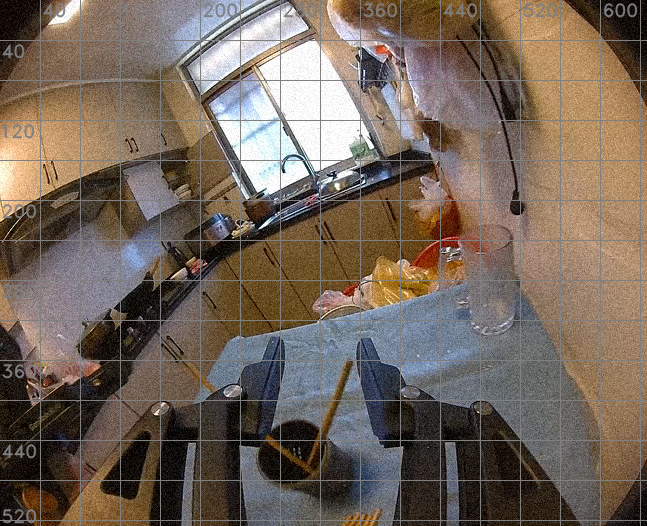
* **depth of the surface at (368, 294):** 827 mm
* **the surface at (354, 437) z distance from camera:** 284 mm
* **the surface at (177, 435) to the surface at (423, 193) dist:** 1127 mm
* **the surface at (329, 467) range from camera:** 191 mm
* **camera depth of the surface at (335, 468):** 202 mm
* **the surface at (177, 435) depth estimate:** 60 mm
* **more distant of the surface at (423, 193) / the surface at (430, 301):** the surface at (423, 193)
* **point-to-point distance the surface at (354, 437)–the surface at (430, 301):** 285 mm
